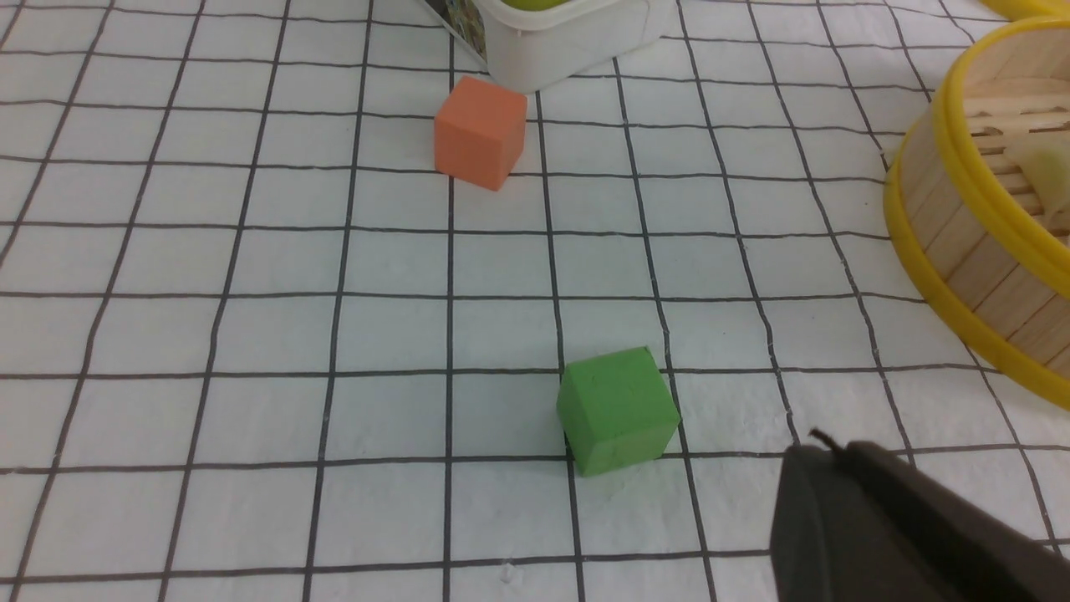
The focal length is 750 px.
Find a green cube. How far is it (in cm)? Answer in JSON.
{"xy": [619, 412], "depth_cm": 28.0}
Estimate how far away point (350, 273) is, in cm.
34.3
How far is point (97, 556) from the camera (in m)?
0.262
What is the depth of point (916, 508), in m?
0.092
